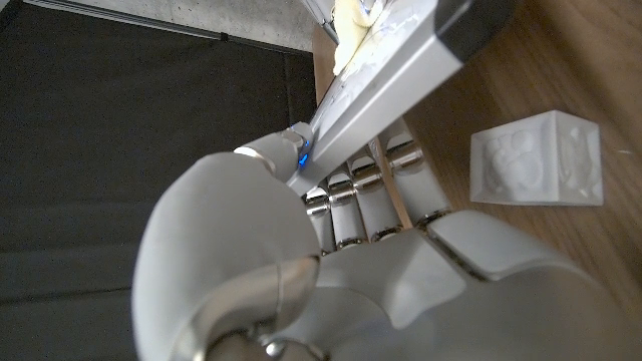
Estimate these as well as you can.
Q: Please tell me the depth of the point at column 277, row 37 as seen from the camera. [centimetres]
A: 86.4 centimetres
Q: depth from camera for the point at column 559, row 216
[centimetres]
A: 17.0 centimetres
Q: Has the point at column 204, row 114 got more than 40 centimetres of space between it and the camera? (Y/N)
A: Y
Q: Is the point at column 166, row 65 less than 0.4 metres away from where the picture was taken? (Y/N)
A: N
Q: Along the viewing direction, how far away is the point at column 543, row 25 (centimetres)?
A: 18.6 centimetres
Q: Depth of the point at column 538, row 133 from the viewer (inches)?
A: 5.7 inches
